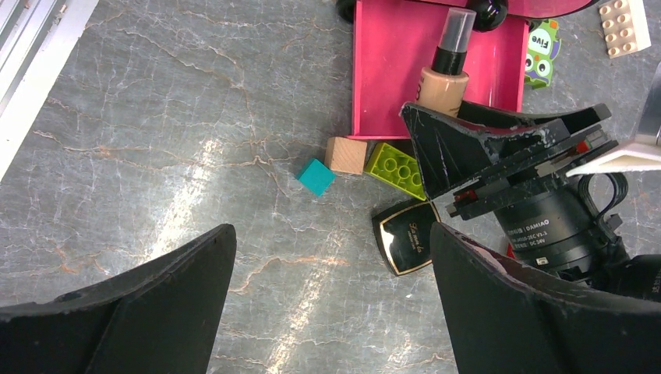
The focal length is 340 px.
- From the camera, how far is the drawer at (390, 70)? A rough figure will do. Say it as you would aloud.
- thirty-two centimetres
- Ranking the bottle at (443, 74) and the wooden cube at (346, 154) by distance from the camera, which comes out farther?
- the wooden cube
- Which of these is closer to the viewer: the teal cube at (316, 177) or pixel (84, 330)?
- pixel (84, 330)
